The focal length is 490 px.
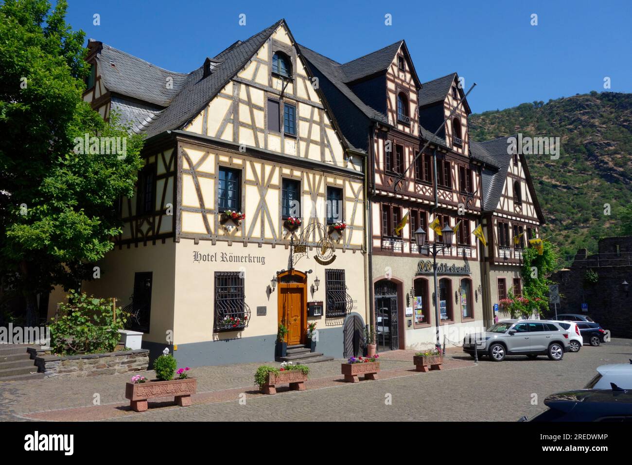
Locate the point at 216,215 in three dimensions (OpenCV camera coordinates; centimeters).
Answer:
(-340, -57, 1659)

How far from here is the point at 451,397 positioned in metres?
11.7

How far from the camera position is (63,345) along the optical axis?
46.5 ft

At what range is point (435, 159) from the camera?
2662 centimetres

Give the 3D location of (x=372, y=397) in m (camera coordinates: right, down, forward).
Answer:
(1.36, 3.96, 11.73)

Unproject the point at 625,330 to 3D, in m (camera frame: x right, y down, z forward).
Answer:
(24.15, 7.64, 38.09)

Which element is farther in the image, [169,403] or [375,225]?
[375,225]

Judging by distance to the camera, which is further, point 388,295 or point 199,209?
point 388,295

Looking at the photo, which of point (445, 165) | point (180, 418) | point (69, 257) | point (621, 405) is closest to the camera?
point (621, 405)

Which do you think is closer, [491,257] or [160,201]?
[160,201]

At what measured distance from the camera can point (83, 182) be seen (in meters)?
15.0

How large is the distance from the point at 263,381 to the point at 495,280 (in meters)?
22.4

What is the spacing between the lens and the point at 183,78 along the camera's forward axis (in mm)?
24047

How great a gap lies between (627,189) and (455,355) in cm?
7322

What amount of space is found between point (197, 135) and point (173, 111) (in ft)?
11.5

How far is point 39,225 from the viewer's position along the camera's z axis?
13.9 metres

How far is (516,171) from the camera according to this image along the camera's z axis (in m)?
34.0

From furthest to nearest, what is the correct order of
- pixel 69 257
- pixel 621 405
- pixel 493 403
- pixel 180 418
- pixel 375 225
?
pixel 375 225, pixel 69 257, pixel 493 403, pixel 180 418, pixel 621 405

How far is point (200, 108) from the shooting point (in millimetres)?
16500

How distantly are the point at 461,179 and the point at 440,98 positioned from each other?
4.88 metres

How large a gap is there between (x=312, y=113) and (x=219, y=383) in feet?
38.4

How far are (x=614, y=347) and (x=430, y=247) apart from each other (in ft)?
44.4

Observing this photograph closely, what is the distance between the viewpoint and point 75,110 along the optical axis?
15.0 meters
